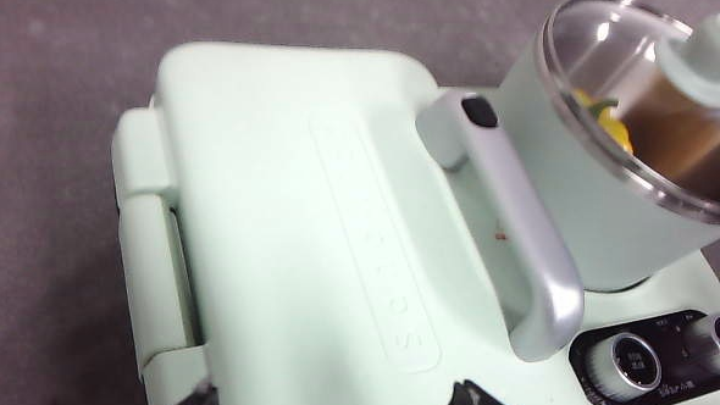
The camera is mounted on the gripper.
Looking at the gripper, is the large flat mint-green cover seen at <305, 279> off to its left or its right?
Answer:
Left
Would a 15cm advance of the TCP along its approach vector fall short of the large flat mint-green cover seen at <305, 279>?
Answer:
Nope
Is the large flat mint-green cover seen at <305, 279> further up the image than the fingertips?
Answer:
Yep
